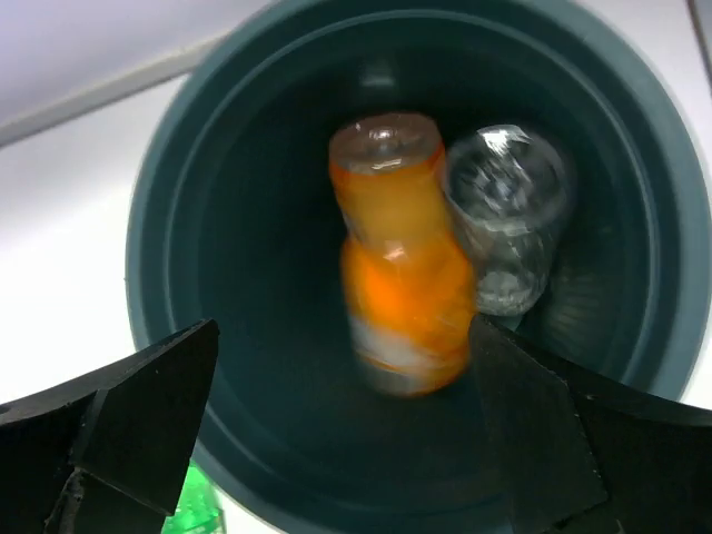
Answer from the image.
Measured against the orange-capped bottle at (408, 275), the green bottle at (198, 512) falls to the left in the image.
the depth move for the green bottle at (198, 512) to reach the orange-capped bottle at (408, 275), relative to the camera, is closer
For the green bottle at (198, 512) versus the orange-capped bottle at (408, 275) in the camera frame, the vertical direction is down.
